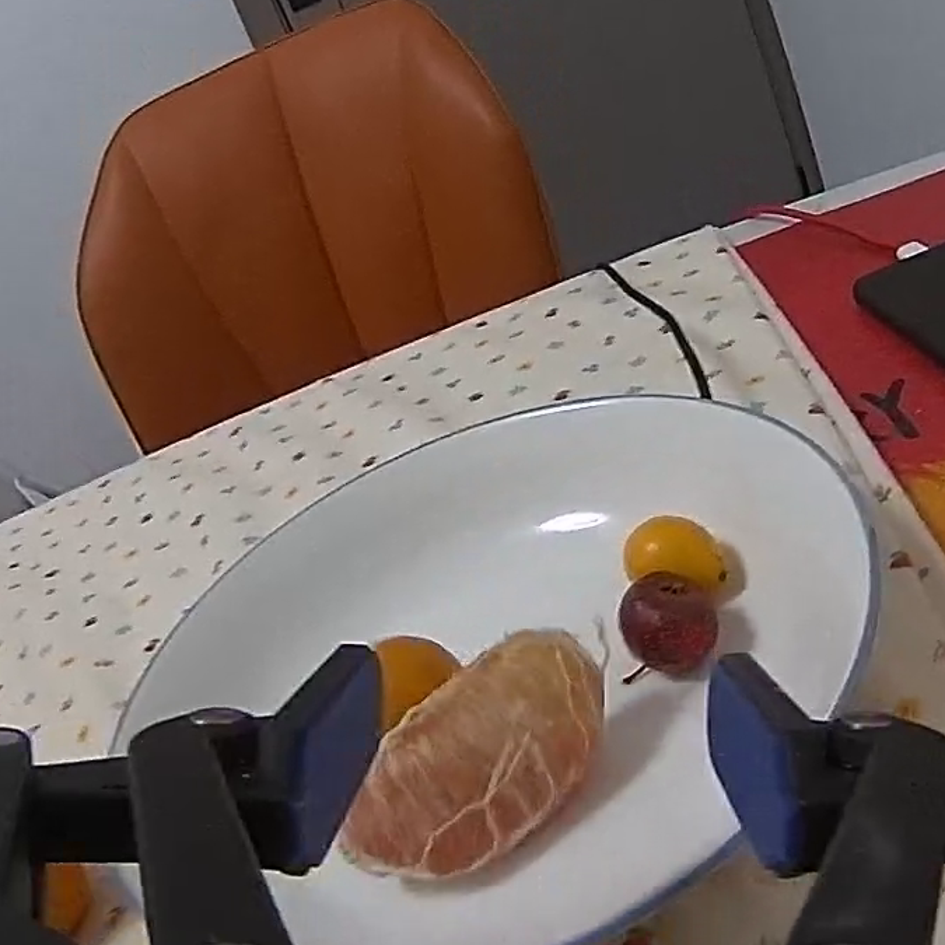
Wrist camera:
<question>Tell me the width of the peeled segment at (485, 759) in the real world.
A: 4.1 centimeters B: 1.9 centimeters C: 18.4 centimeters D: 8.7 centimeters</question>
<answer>A</answer>
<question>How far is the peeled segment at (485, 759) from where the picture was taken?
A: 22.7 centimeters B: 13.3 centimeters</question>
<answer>A</answer>
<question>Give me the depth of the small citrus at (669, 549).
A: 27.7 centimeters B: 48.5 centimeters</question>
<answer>A</answer>
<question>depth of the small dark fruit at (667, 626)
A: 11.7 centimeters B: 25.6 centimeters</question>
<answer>B</answer>
